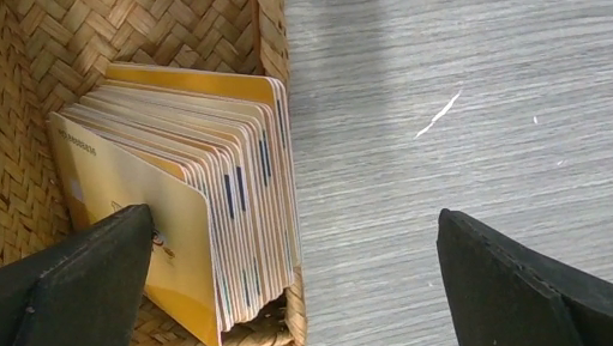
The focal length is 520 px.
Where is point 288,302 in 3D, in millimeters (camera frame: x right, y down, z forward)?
(-6, 40, 160)

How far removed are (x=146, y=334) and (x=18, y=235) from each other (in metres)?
0.05

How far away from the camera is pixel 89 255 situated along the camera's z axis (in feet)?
0.35

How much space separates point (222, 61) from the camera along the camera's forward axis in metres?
0.18

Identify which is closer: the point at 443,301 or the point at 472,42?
the point at 472,42

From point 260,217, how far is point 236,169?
0.054ft

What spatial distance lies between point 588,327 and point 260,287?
89mm

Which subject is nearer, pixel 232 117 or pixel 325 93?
pixel 232 117

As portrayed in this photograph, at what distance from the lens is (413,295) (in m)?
0.24

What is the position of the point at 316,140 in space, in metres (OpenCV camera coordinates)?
(0.004, -0.013, 0.203)

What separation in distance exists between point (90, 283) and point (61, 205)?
3.42 inches

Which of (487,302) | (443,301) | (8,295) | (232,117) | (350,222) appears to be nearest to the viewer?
(8,295)

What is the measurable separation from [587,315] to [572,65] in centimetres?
16.1

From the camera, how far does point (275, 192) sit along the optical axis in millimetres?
143

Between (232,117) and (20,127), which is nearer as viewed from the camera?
(232,117)

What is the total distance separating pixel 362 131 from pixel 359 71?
2.4cm

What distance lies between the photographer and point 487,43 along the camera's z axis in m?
0.20

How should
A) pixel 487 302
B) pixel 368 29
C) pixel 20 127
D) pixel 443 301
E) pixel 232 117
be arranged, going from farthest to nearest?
pixel 443 301
pixel 368 29
pixel 20 127
pixel 232 117
pixel 487 302

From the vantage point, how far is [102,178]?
0.16 meters

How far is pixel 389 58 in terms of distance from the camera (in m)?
0.19

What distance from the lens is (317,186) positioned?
211 mm

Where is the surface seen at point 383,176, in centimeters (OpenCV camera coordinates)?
(3.1, 0.1, 21.4)

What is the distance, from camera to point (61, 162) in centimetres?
17.5
